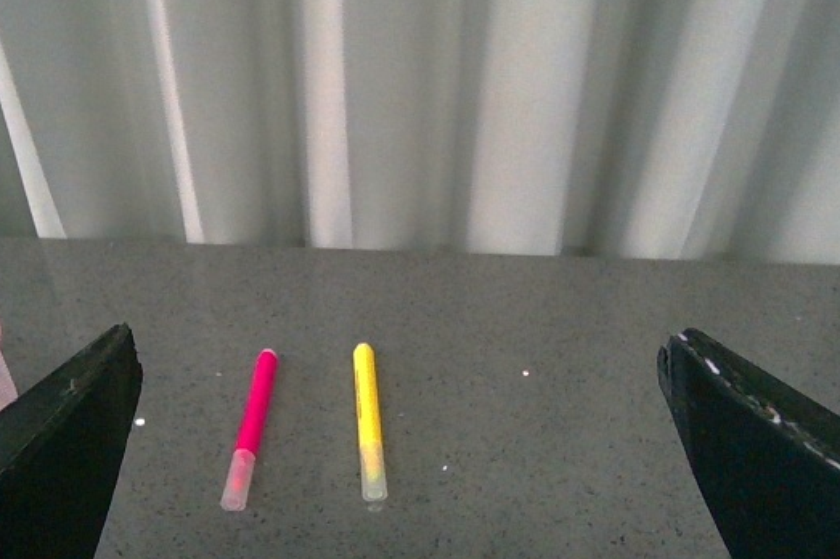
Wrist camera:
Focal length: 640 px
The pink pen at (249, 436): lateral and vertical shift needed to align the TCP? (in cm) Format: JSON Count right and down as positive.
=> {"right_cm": -6.9, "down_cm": 28.6}
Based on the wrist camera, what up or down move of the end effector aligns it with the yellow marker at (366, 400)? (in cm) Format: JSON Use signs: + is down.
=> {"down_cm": 28.4}
